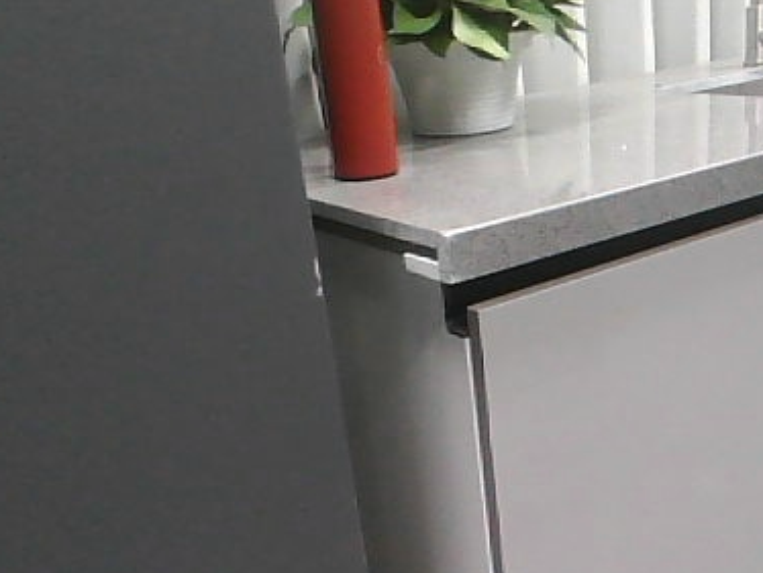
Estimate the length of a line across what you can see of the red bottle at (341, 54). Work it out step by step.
Actual size ≈ 6.7 cm
Endpoints: (316, 58), (387, 48)
Size in the image = √((387 − 316)² + (58 − 48)²) = 72 px
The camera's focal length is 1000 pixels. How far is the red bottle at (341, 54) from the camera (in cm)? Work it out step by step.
Distance = focal length × actual size ÷ size in the image = 1000 × 6.7 ÷ 72 = 93.1 cm
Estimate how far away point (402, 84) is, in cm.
116.5
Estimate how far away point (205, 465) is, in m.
0.65
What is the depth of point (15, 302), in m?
0.56
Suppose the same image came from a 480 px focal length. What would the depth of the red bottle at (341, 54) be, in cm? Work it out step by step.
Distance = focal length × actual size ÷ size in the image = 480 × 6.7 ÷ 72 = 44.7 cm
